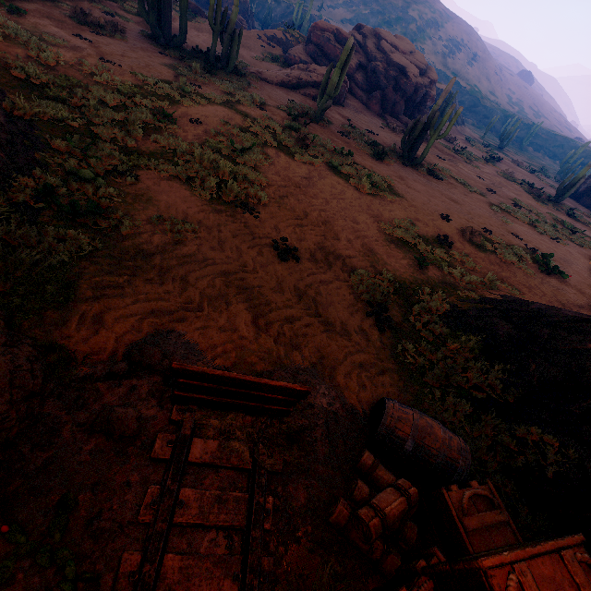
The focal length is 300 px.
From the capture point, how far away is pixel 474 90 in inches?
2286

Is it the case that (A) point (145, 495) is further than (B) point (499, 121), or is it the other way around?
(B) point (499, 121)

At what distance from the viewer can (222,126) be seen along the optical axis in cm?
1012

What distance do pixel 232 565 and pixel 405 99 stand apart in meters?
29.2

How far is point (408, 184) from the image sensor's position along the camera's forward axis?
42.9 feet

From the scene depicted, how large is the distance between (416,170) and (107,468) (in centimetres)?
1707

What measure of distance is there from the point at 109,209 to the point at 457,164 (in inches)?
875

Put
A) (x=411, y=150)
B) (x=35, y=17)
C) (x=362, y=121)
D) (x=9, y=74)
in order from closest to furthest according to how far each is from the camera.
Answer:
(x=9, y=74), (x=35, y=17), (x=411, y=150), (x=362, y=121)

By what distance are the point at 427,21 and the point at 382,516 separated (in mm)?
89683

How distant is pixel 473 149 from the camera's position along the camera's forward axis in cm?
2998

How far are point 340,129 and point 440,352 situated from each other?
1447 centimetres

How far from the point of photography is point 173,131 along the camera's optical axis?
8.49m

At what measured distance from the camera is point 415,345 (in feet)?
17.7

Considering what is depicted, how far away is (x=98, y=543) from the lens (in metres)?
2.15

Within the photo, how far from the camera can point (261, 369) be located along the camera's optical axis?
378cm

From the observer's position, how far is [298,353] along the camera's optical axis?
438 centimetres

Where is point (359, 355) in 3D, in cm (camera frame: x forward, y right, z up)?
(468, 102, -96)

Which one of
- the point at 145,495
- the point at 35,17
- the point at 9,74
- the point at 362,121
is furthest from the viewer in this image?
the point at 362,121

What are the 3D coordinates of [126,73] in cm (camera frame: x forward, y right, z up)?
(994, -570, 747)

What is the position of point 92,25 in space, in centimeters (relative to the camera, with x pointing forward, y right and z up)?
(1300, -892, 1188)

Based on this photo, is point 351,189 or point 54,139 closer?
point 54,139

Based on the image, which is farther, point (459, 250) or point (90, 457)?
point (459, 250)

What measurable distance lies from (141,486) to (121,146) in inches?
289
